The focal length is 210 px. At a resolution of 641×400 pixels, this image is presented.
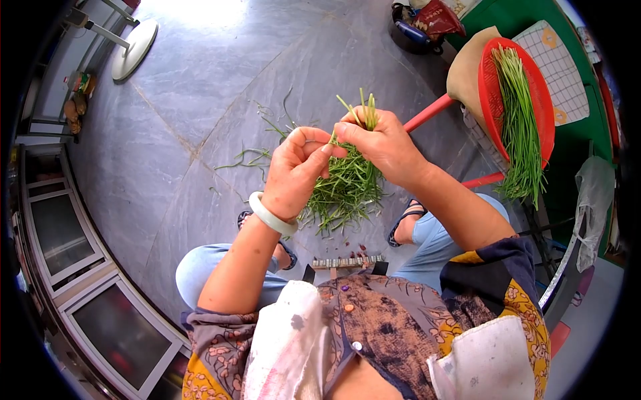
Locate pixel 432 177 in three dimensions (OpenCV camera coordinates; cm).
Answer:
(13.8, -2.1, 22.1)

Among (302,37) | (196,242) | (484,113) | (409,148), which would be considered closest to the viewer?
(409,148)

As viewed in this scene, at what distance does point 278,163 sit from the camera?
243 mm

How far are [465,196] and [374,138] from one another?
0.474 feet

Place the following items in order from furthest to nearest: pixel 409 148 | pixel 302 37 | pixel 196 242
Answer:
pixel 196 242, pixel 302 37, pixel 409 148

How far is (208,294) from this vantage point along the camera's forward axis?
230 millimetres

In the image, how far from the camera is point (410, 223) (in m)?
0.621

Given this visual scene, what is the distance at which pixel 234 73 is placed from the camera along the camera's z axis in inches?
25.28

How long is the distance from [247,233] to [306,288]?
99mm

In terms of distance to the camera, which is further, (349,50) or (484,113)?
(349,50)

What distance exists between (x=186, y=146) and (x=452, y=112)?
1.076 meters

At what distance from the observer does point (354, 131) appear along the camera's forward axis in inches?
9.28

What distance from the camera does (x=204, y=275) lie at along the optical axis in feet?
0.911

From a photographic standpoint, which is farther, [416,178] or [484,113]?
[484,113]

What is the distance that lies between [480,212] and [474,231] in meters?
0.027

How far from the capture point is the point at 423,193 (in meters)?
0.238

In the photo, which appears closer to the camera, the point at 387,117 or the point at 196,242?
the point at 387,117

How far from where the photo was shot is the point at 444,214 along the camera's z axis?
234 millimetres

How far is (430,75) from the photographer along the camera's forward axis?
62.4 centimetres

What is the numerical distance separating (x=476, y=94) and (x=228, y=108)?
77.9 cm

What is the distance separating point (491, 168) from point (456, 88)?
604mm

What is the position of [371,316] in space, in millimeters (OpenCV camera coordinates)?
(64, 147, 211)

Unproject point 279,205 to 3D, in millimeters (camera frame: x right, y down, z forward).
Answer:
(-45, 12, 237)
